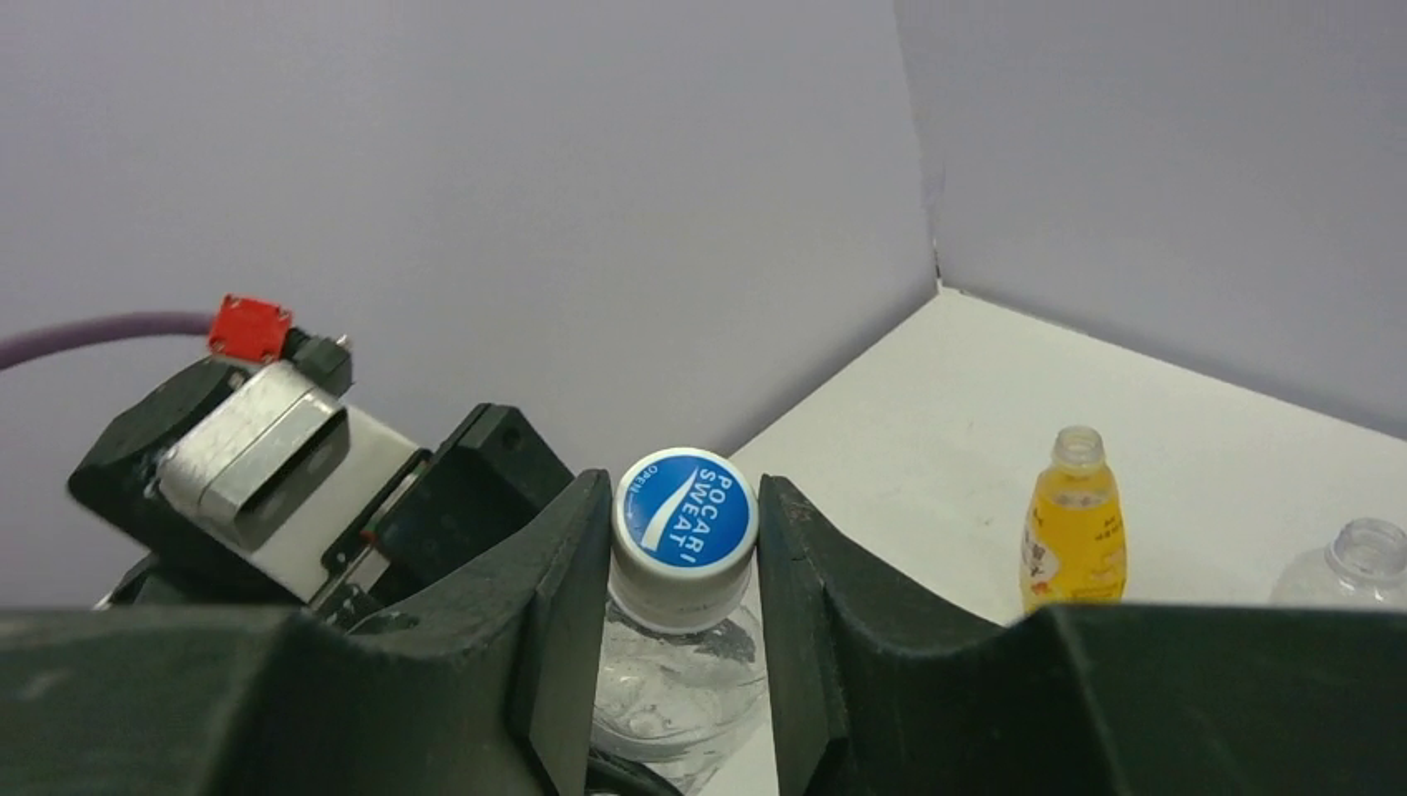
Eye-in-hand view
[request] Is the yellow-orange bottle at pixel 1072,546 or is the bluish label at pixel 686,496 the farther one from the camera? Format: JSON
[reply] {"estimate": "yellow-orange bottle"}
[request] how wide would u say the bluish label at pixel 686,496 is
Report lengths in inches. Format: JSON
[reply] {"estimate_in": 1}
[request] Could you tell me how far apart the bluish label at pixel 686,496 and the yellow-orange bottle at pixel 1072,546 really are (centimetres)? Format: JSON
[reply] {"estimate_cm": 45}
